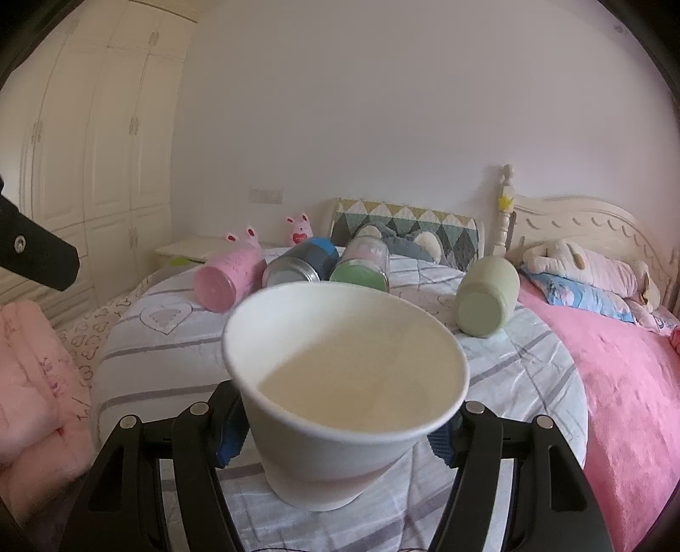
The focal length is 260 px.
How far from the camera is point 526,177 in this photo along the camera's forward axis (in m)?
0.962

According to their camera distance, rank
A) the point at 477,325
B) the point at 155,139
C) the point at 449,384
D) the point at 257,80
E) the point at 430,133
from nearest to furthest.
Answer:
the point at 449,384 < the point at 477,325 < the point at 430,133 < the point at 257,80 < the point at 155,139

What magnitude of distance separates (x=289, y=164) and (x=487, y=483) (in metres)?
1.523

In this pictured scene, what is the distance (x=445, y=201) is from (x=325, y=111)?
2.571ft

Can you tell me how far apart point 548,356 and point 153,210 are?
217.9cm

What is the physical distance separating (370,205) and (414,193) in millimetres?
235

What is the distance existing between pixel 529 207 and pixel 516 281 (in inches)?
42.89

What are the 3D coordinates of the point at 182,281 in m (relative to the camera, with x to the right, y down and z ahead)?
(-0.212, -0.014, 0.321)

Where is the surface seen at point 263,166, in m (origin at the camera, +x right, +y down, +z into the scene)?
(-0.423, -0.734, 1.379)

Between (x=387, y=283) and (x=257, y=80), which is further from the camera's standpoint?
(x=257, y=80)

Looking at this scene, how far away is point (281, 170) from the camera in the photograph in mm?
1359

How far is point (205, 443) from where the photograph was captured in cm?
6.0

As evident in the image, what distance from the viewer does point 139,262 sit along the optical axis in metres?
1.529

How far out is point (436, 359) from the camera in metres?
0.084

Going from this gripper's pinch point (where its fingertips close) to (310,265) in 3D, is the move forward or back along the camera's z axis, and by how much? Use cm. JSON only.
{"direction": "forward", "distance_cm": 12.8}

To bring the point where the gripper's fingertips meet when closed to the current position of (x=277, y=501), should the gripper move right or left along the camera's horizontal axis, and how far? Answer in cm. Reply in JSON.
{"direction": "left", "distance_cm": 2.8}

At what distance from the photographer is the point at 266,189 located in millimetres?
1424

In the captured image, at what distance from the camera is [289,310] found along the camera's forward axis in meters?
0.095

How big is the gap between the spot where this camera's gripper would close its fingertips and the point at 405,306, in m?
0.051

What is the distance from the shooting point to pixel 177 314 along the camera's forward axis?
0.779ft

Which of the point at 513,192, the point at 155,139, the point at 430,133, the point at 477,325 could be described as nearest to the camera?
the point at 477,325

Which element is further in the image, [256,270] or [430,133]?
[430,133]

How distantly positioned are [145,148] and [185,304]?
188.0cm

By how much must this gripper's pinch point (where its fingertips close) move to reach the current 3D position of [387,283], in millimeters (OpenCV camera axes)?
(53, -44, 138)

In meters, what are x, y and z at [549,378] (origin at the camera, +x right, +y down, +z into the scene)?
(0.198, 0.081, 0.172)

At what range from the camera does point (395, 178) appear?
3.911 ft
